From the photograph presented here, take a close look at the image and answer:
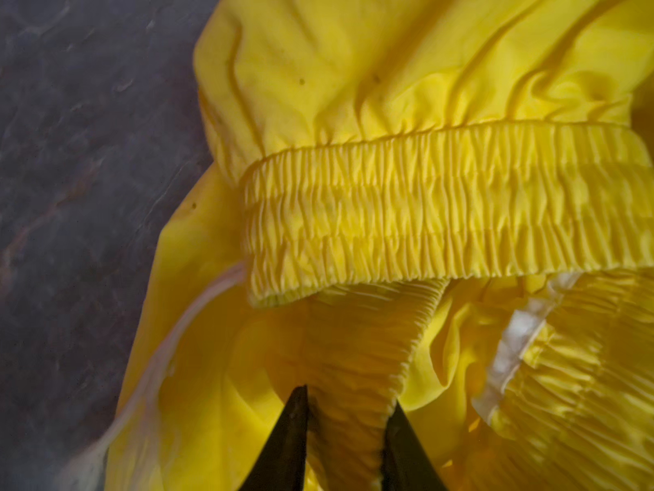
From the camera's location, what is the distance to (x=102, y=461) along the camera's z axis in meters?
0.169

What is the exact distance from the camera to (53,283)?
17.7 cm

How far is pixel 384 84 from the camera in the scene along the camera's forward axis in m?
0.074

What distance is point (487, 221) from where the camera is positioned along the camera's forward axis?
0.069 metres

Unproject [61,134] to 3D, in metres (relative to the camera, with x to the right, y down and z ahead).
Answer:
(-0.169, -0.067, 0.185)

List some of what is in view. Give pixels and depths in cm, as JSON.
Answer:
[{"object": "gathered waistband", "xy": [441, 203], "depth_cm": 7.1}]

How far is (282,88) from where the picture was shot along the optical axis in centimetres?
8.0

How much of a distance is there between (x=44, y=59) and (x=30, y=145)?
0.055m

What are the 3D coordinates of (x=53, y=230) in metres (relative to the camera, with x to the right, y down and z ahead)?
(-0.169, -0.009, 0.180)

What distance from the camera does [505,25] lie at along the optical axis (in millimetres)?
69

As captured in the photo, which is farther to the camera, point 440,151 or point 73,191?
point 73,191

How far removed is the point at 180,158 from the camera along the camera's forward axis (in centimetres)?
18.3

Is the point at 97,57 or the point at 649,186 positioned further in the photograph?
the point at 97,57

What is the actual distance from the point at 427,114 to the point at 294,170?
4.0cm

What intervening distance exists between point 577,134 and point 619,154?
12mm

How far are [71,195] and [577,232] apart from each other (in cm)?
25.2

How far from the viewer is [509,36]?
0.069 meters

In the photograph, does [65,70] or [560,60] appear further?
[65,70]
